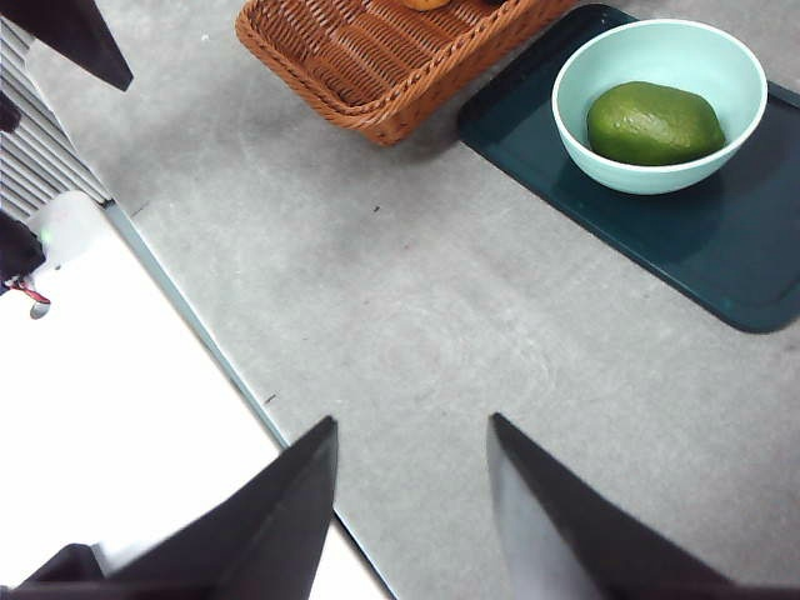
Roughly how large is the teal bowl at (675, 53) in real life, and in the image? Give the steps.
Physical size ~ 11.9 cm
Opposite edges: (566, 149), (754, 55)
Apparent size = sqrt((754 - 566)**2 + (149 - 55)**2) = 210 px
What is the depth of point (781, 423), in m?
0.300
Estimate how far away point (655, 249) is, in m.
0.355
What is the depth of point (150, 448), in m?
0.381
